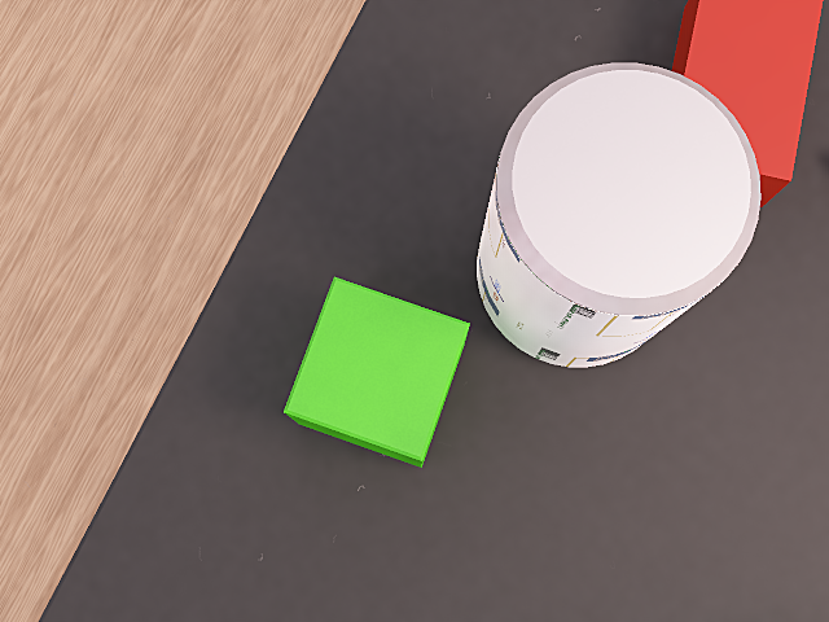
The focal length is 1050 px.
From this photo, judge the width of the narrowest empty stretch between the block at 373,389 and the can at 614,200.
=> about 13mm
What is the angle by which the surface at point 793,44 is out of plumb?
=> about 90°
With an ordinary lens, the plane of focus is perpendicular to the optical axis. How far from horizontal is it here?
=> about 11°
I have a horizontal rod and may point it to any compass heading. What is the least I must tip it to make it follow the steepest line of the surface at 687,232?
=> about 0°
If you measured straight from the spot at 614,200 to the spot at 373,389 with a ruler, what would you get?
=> about 103mm
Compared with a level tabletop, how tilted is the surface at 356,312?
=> about 0°
